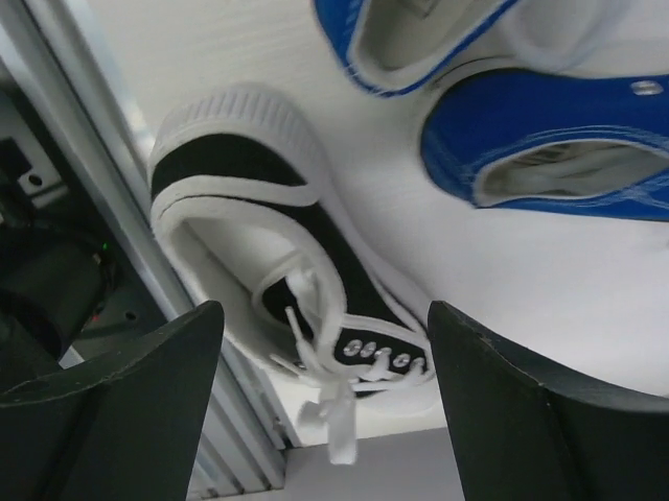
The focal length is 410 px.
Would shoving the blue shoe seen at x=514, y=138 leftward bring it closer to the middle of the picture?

Yes

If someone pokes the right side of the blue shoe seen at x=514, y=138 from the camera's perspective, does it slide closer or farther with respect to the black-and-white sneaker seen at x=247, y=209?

Closer

